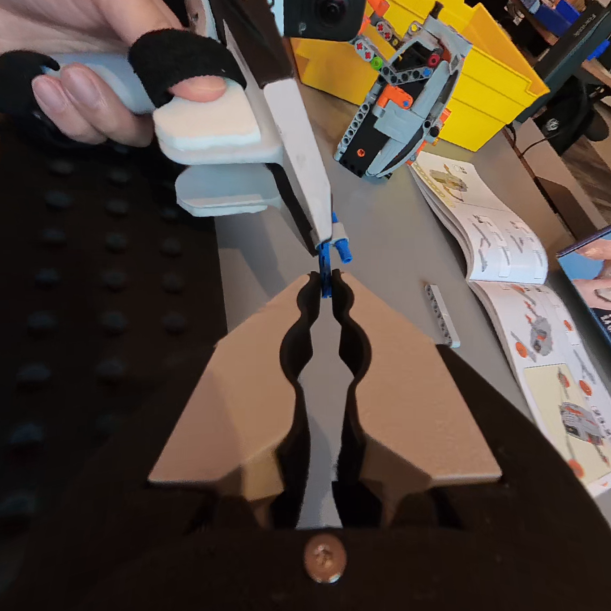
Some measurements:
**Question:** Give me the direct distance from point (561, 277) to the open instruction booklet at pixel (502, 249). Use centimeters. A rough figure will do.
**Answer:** The real-world distance between point (561, 277) and the open instruction booklet at pixel (502, 249) is approximately 14 cm.

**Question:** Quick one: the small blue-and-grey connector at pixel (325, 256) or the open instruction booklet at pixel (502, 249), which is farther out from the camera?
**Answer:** Of the open instruction booklet at pixel (502, 249) and the small blue-and-grey connector at pixel (325, 256), the one sitting further away is the open instruction booklet.

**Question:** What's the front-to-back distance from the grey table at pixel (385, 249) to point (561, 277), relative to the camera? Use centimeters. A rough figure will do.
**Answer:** From the camera, point (561, 277) is more distant than the grey table at pixel (385, 249) by 11 cm.

